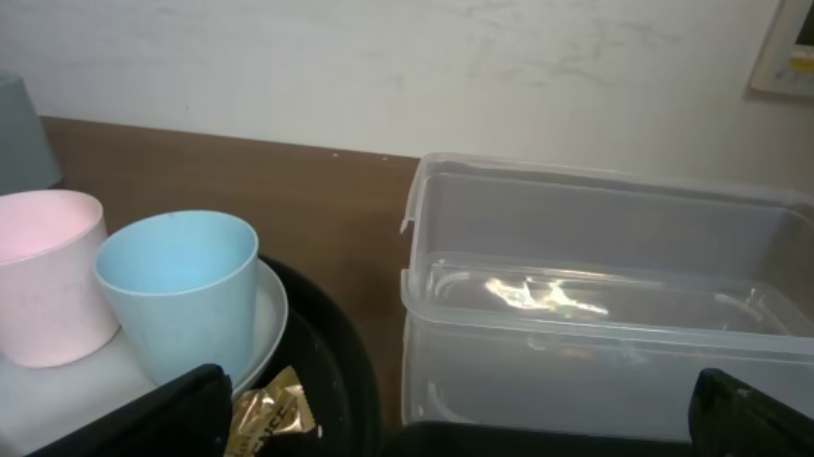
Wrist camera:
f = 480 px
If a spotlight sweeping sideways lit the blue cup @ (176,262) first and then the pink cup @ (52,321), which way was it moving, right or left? left
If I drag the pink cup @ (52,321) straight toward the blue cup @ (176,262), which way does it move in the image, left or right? right
